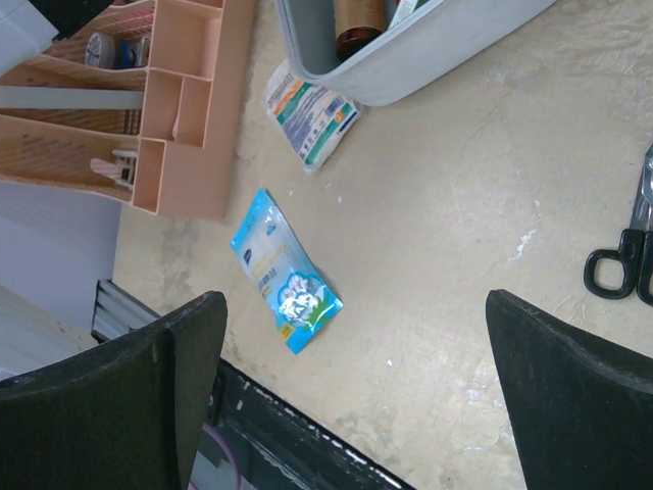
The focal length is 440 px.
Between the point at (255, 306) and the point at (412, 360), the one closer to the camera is the point at (412, 360).
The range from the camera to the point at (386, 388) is 15.9 inches.
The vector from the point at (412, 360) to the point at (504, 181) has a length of 6.8 inches.
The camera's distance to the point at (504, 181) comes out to 13.1 inches.
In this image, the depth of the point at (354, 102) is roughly 16.6 inches.
